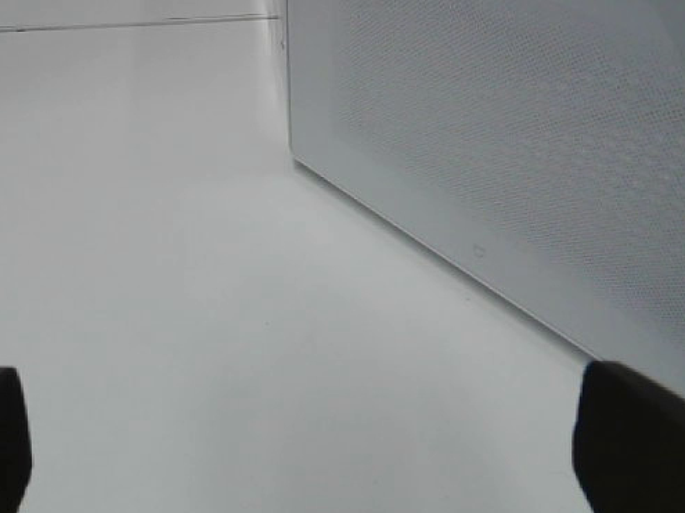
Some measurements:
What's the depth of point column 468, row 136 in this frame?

387 mm.

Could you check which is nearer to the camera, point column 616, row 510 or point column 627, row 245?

Point column 616, row 510.

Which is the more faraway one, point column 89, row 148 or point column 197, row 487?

Point column 89, row 148.

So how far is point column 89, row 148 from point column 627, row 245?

409 mm.

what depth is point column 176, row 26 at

669 mm.

